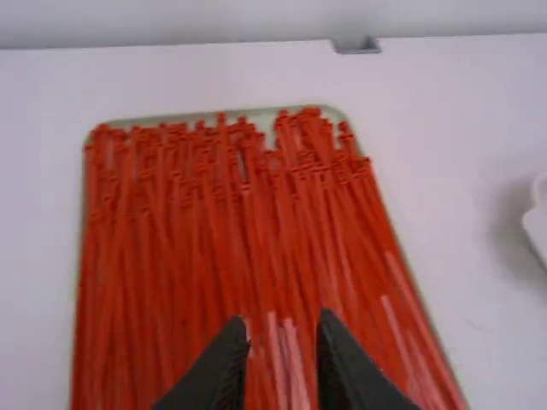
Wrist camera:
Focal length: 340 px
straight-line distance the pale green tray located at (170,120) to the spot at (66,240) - 5.7 inches
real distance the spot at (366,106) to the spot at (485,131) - 5.7 inches
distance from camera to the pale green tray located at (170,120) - 13.1 inches
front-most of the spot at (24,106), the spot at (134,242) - The spot at (134,242)
